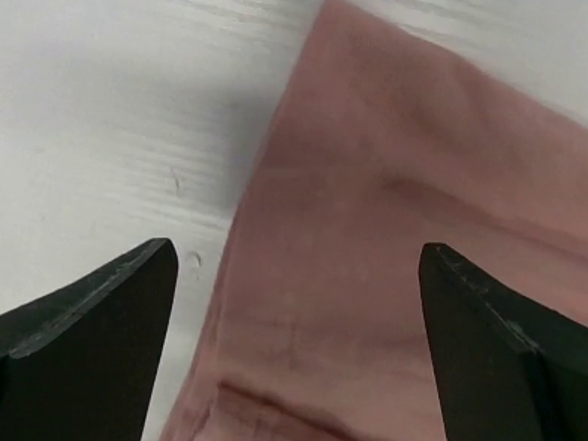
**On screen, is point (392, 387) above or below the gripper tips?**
below

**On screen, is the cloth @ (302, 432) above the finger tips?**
no

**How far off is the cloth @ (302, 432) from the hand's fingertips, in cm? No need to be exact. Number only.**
11

